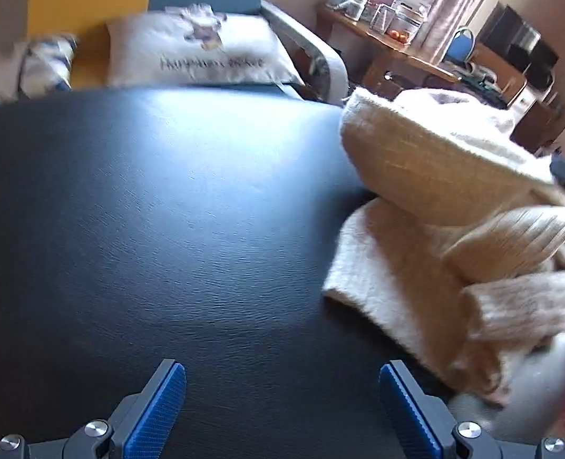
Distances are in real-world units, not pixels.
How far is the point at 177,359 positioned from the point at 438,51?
1.767 m

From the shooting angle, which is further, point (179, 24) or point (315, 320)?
point (179, 24)

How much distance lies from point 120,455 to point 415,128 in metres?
0.314

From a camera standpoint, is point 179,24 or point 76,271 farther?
point 179,24

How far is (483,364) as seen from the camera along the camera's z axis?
20.5cm

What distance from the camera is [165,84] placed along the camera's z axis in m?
0.709

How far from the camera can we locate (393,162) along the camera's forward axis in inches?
11.80

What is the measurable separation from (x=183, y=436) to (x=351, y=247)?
0.668 ft

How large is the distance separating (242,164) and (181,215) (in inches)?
3.73

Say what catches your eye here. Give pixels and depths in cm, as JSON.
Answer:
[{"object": "black table", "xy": [104, 249], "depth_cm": 21.8}]

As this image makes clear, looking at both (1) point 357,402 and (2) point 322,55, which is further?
(2) point 322,55

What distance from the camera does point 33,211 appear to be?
21.7 cm

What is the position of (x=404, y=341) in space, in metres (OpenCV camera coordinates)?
(0.100, 0.089, 0.239)

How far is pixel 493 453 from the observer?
0.052 meters

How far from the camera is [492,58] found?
155.2cm

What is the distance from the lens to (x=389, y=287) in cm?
26.6

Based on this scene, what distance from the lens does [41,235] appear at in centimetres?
20.7

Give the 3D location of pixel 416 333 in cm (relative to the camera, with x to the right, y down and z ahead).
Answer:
(11.3, 8.5, 24.7)
